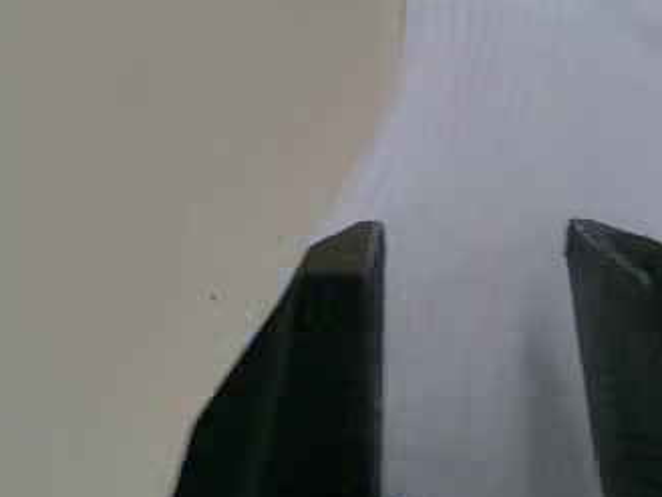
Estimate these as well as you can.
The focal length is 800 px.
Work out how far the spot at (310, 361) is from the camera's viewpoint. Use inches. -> 2.8
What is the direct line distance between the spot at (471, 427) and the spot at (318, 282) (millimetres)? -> 63
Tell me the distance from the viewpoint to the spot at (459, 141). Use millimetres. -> 166
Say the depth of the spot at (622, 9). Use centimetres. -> 18.0
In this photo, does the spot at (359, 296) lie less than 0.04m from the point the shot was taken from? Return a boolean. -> False
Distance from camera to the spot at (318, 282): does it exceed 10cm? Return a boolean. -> False
